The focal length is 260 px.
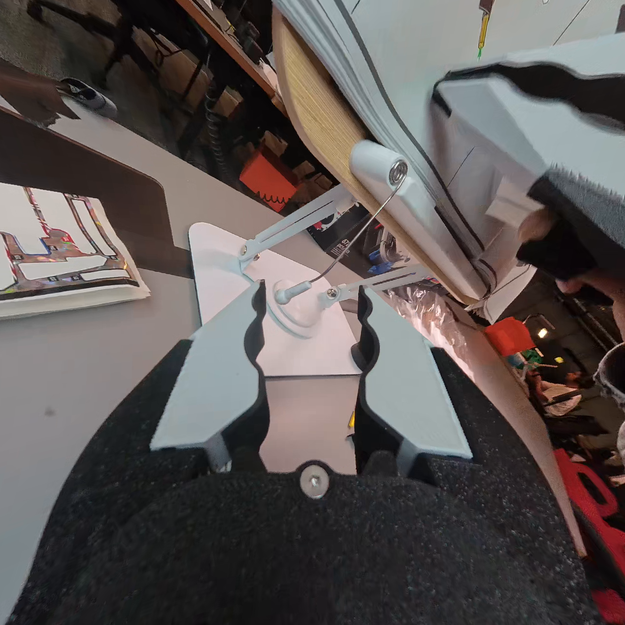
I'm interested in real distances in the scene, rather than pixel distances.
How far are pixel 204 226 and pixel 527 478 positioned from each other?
28.6 centimetres

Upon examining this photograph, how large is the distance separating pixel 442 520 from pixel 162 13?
66.38 inches

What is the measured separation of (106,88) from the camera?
143.4cm

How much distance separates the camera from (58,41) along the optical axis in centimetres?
135.5

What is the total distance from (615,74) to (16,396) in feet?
0.888

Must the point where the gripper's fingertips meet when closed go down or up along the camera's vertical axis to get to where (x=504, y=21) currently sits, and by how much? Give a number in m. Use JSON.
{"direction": "up", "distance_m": 0.113}

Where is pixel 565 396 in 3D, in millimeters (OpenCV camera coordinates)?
(2676, 888, 2769)

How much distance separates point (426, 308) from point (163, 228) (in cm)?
56.9

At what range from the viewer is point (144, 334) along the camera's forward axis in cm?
16.7

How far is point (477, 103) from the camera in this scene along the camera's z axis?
107mm

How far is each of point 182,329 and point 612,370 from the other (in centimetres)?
28.5

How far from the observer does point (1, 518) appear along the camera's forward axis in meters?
0.095

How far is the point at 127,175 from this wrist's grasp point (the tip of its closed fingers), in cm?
20.9

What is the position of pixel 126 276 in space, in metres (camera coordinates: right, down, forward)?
(-0.113, -0.022, 0.160)

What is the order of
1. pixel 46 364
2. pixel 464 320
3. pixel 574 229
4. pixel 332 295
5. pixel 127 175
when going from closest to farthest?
pixel 574 229 < pixel 46 364 < pixel 127 175 < pixel 332 295 < pixel 464 320

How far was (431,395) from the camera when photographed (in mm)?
74

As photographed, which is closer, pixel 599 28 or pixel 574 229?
pixel 574 229

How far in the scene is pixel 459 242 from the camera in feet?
0.605

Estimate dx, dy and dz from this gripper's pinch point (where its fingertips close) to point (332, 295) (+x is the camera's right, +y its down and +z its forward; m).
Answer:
(0.027, -0.009, 0.199)

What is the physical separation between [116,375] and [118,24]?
7.341 feet

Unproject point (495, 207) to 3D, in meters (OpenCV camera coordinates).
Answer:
(0.095, -0.055, 0.137)

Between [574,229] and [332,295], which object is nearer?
[574,229]

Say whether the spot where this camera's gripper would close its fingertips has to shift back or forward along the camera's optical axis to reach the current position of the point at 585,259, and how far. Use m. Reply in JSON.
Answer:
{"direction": "back", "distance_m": 0.052}

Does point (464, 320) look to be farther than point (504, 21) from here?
Yes

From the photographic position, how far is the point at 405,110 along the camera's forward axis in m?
0.118

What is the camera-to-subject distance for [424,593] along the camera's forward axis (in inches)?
1.54

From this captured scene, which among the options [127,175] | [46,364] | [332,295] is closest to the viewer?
[46,364]
